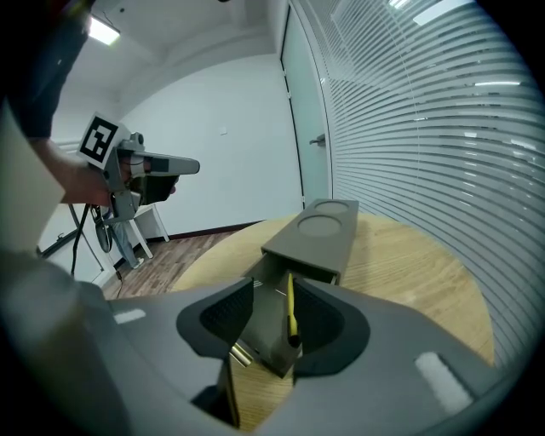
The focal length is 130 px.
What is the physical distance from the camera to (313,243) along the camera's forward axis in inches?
7.03

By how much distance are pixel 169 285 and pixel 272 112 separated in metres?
2.344

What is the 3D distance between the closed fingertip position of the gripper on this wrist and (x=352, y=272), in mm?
164

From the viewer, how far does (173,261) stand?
143.5cm

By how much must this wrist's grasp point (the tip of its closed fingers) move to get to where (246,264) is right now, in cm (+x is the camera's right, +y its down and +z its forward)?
(-5.1, 4.9, 15.0)

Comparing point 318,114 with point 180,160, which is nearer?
point 180,160

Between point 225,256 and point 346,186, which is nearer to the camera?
point 225,256

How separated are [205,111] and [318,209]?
6.533 feet

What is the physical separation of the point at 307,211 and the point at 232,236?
0.780 ft

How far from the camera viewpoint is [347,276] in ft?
0.596

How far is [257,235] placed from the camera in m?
0.361

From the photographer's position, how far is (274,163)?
1609mm

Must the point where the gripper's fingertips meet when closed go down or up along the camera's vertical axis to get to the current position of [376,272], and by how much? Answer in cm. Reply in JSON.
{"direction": "down", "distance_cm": 4.1}

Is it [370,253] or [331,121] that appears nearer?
[370,253]

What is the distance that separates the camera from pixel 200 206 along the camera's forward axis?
5.956ft

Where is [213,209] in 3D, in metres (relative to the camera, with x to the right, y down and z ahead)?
(-0.923, -0.103, 1.836)

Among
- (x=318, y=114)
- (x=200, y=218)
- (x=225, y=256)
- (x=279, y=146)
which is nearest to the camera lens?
(x=225, y=256)

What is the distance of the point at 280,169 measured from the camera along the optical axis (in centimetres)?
163.8

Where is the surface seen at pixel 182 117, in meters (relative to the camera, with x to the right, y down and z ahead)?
(-1.283, -1.372, 1.305)

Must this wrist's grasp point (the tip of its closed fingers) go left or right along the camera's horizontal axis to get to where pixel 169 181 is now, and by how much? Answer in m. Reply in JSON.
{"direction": "left", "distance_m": 0.170}

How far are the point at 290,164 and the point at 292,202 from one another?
521 millimetres

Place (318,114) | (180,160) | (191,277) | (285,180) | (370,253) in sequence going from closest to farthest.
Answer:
(180,160) < (370,253) < (191,277) < (318,114) < (285,180)

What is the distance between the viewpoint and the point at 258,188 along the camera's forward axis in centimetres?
174.2

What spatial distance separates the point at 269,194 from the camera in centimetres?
177.6

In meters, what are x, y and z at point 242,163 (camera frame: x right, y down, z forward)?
(-0.424, -0.689, 1.608)

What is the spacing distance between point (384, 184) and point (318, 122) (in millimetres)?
682

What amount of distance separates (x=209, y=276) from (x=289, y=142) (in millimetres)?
1679
